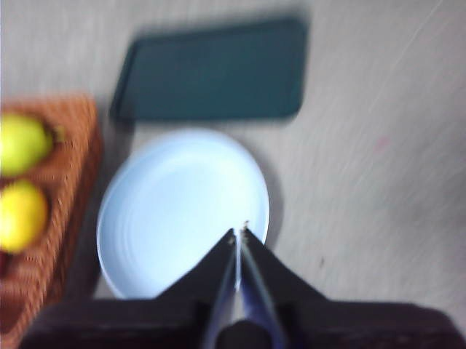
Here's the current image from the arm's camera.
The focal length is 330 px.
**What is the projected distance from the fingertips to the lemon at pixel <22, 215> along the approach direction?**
24.1 cm.

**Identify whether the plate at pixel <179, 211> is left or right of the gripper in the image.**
Left.

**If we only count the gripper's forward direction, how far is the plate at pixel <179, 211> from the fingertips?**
22.9 cm.

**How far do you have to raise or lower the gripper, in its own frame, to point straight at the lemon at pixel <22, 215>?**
11.5 cm down.

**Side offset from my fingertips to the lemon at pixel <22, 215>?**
25.5 cm left.

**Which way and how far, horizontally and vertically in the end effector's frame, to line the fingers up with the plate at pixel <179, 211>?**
6.8 cm left; 10.3 cm down.

